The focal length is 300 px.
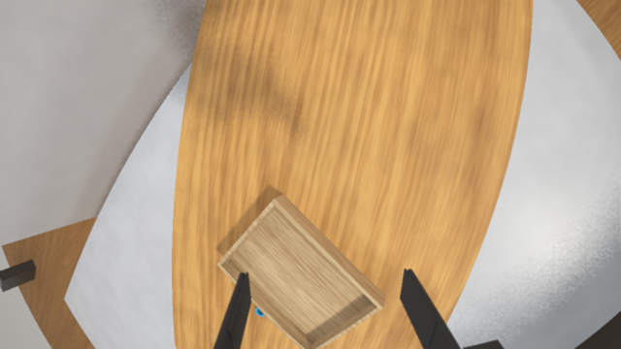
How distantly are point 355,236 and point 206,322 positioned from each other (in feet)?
0.896

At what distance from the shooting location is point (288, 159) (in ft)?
1.039

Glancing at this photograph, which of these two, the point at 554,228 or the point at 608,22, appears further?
the point at 608,22

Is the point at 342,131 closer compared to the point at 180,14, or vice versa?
the point at 342,131

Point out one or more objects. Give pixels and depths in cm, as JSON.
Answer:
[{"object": "tray", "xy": [301, 277], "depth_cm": 32.9}]

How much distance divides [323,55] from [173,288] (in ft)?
1.276

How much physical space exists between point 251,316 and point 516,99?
1.303 feet

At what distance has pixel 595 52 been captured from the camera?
19.3 cm

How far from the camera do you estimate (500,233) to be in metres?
0.256

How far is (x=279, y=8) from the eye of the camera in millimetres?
295

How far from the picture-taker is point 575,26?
19.7cm

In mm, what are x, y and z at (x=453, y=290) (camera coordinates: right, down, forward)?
(150, 121, 278)

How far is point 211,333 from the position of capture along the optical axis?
1.312 feet

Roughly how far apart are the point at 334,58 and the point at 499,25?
0.556 feet

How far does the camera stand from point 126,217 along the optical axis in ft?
1.397

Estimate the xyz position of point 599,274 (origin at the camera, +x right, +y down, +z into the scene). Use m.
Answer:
(0.323, 0.113, 0.217)

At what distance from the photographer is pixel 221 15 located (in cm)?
31.9

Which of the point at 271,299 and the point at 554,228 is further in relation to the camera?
the point at 271,299
